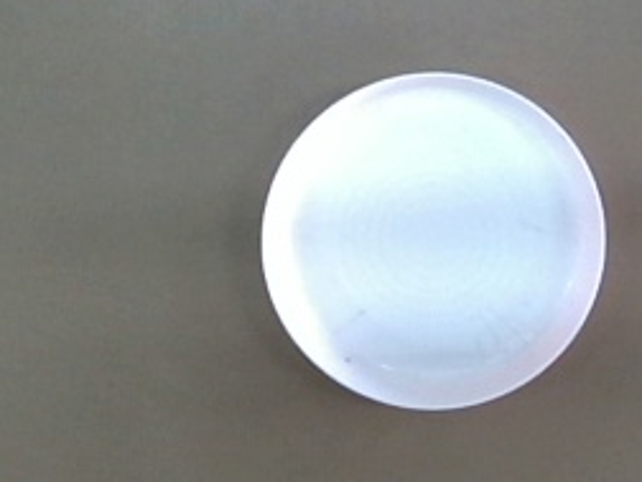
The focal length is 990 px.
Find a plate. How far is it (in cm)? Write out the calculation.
Location: (431, 241)
Edges: (263, 242), (605, 242)
Size in the image = 605 − 263 = 342 px
True size ≈ 18.5 cm
Depth = focal length × true size / size in the image = 990 × 18.5 / 342 = 53.6 cm
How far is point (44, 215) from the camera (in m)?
0.539
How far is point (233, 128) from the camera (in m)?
0.534
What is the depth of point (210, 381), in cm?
55.7
